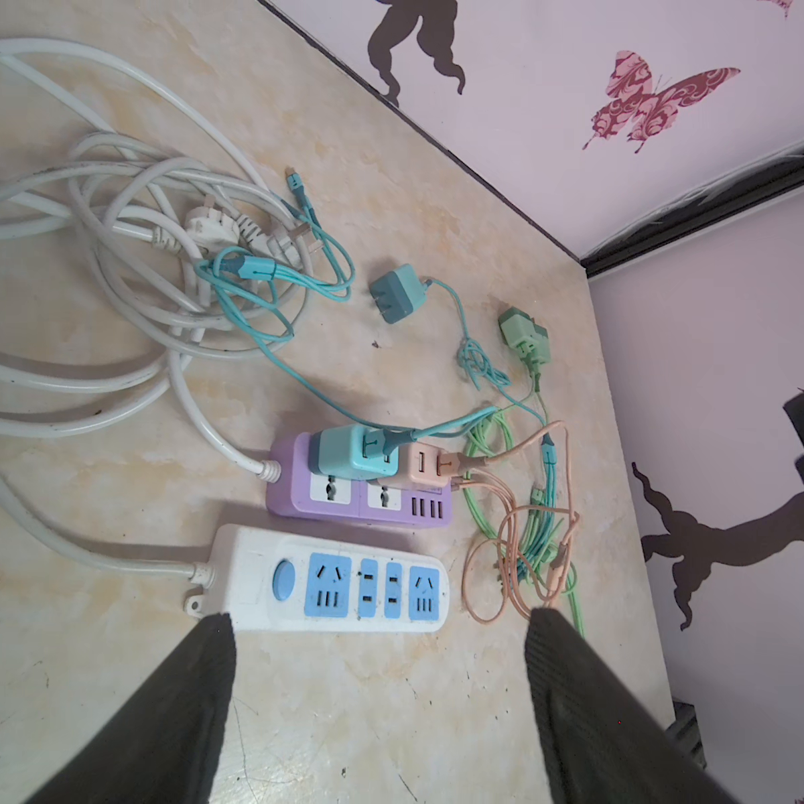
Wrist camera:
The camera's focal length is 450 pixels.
The approach-axis offset between the TCP and the white power strip at column 287, row 581 is 126 millimeters.
Compared with the fingertips, the white power strip at column 287, row 581 sits off to the side by 50 millimeters left.
To center on the purple power strip at column 305, row 495, the arm must translate left.
